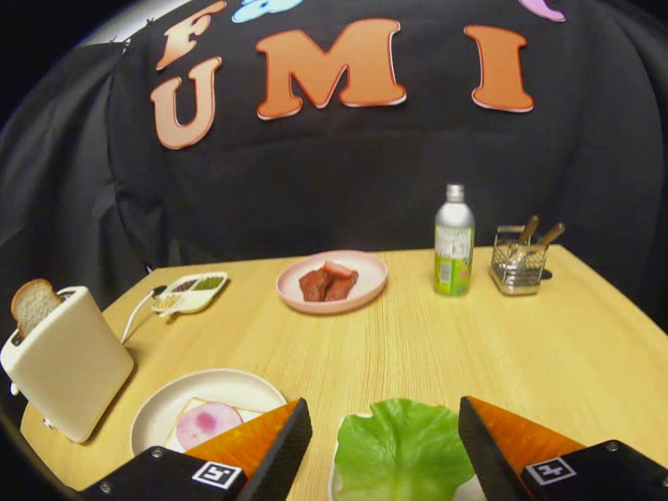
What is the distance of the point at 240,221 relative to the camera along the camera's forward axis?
816 millimetres

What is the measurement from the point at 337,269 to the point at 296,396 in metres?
0.29

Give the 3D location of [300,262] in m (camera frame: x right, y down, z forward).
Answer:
(-0.070, 0.026, 0.609)

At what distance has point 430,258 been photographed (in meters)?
0.58

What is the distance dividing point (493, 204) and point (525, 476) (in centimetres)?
67.9

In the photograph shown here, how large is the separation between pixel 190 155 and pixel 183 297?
19.86 inches

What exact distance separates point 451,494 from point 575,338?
0.29 meters

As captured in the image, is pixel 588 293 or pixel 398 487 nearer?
pixel 398 487

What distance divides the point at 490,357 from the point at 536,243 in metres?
0.21

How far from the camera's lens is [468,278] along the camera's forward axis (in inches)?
16.55

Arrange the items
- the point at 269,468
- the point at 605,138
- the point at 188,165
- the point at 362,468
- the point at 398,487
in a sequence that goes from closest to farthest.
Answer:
the point at 269,468, the point at 398,487, the point at 362,468, the point at 605,138, the point at 188,165

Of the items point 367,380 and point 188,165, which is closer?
point 367,380

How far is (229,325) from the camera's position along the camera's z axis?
458 millimetres

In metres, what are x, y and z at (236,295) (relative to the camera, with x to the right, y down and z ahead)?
(-0.200, 0.097, 0.564)

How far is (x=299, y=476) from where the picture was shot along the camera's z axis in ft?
0.60

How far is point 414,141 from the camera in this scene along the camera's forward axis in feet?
1.98

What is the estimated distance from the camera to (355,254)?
60.9 cm

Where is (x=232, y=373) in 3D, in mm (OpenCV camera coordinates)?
(-124, 157, 300)

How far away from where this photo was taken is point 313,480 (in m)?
0.18

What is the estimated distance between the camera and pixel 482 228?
25.12 inches

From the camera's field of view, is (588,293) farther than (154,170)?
No

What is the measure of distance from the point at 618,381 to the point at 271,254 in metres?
0.83

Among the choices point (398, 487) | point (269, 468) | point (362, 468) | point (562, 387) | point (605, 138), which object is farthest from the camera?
point (605, 138)
